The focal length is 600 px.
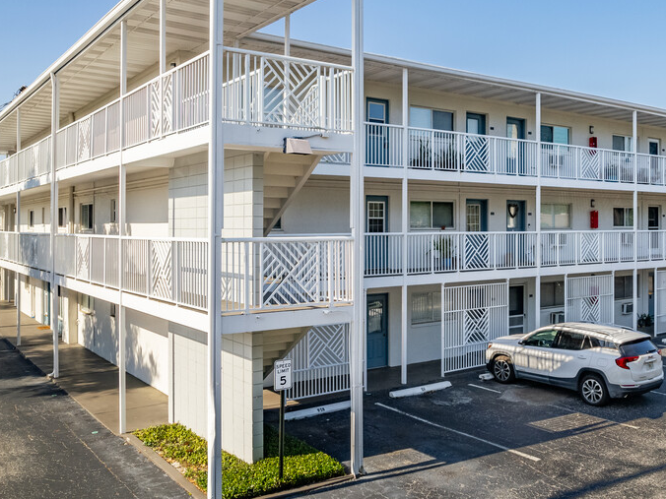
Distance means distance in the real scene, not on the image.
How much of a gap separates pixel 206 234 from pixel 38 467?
15.0 ft

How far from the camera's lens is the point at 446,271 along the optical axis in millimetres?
15455

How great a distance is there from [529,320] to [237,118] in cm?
1341

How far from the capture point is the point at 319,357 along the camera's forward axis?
13895 mm

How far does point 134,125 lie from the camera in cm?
1190

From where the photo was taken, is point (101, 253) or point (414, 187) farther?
point (414, 187)

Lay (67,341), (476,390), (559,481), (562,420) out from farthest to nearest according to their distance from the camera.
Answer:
1. (67,341)
2. (476,390)
3. (562,420)
4. (559,481)

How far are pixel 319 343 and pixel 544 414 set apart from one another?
16.8 feet

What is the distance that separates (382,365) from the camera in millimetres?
16474

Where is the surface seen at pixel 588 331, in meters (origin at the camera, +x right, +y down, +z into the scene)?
(5.63, 1.80, 12.77)

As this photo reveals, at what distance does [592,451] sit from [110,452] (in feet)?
27.1

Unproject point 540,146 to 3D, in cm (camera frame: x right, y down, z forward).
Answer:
(618, -308, 1718)

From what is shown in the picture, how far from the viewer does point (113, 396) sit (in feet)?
47.5

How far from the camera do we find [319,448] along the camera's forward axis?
34.7 feet

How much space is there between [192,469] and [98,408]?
14.8 feet

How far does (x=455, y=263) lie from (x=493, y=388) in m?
3.37

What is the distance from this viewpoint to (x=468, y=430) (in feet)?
37.0

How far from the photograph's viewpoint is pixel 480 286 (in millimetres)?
15936

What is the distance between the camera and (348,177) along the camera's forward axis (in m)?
14.8

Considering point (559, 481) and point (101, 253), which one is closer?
point (559, 481)

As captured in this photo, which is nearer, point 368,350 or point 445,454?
point 445,454

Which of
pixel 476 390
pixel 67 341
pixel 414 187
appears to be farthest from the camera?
pixel 67 341

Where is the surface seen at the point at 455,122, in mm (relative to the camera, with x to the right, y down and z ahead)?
(3683, -3805, 17485)
